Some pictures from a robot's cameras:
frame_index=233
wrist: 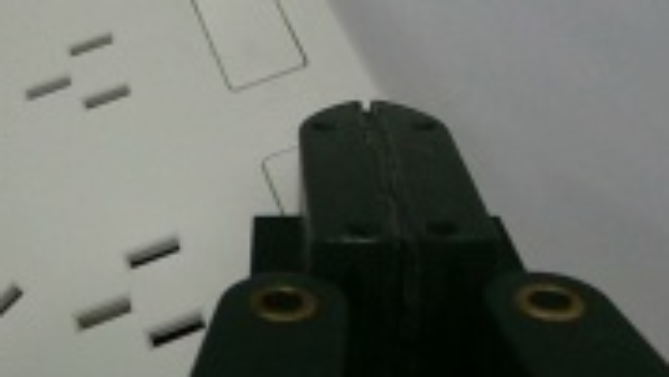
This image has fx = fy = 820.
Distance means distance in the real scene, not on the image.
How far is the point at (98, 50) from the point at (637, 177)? 97 mm
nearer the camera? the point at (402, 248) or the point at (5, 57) the point at (402, 248)
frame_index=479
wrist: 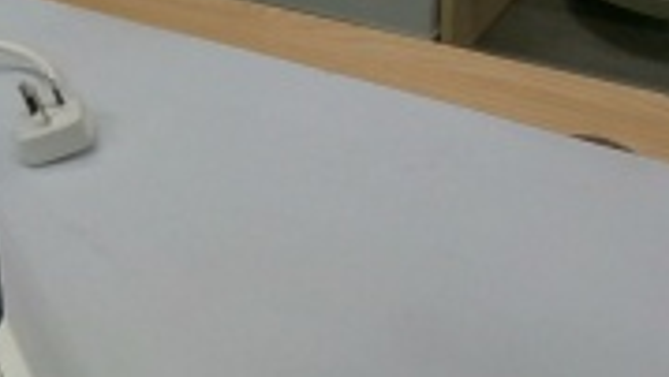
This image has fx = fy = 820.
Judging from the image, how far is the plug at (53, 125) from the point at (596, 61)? 1487 mm
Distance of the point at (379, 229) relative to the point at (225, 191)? 75 mm
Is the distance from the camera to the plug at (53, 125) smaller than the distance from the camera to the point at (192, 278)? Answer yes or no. no
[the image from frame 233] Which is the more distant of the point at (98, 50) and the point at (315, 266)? the point at (98, 50)
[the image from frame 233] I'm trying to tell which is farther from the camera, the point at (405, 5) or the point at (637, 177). the point at (405, 5)
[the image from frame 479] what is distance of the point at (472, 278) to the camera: 328 mm
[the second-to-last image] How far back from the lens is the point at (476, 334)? 74 mm
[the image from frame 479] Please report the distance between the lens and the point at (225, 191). 377 mm
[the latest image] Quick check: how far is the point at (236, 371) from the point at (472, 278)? 100 mm
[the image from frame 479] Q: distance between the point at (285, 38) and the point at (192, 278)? 245 mm
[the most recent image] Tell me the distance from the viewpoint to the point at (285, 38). 534 mm
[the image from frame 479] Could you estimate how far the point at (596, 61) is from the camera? 1692 mm
